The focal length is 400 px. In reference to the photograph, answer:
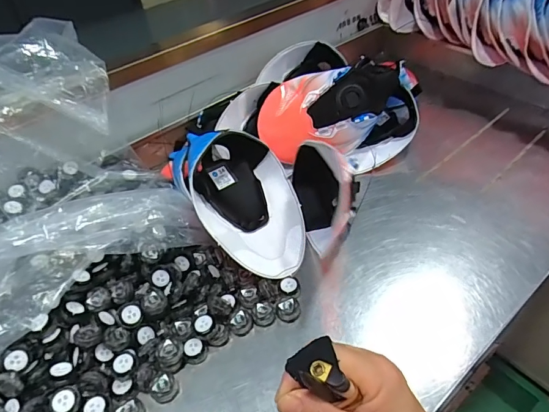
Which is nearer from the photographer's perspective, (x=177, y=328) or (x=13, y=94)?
(x=177, y=328)

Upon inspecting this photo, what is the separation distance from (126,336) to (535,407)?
1128 mm

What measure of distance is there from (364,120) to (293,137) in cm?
10.9

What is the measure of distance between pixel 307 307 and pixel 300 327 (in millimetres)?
30

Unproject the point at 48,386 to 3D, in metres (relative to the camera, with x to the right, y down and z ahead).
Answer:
(-0.232, 0.186, 0.413)

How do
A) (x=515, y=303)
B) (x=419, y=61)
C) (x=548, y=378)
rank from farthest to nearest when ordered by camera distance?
(x=548, y=378)
(x=419, y=61)
(x=515, y=303)

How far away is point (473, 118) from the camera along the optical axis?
729mm

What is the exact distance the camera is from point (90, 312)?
45.4 centimetres

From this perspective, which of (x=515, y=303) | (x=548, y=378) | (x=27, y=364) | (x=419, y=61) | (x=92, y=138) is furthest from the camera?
(x=548, y=378)

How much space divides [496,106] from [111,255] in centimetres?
69.6

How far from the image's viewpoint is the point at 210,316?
1.477 feet

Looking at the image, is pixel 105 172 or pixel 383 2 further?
pixel 383 2

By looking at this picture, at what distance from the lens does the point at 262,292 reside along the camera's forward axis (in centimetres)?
47.8

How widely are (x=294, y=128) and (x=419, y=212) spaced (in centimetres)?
22.2

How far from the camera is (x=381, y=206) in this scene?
1.917 ft

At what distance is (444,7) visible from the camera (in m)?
0.74

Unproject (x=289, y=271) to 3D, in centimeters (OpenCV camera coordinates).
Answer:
(1.9, 8.3, 51.0)

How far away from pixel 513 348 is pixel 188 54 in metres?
1.10

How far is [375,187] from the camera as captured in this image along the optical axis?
60.5 cm

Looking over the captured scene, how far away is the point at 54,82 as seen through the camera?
0.54 m

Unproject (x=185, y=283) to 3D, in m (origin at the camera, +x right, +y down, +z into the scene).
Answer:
(-0.106, 0.092, 0.479)

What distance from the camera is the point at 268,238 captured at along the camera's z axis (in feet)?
1.71

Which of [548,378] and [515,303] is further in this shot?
[548,378]
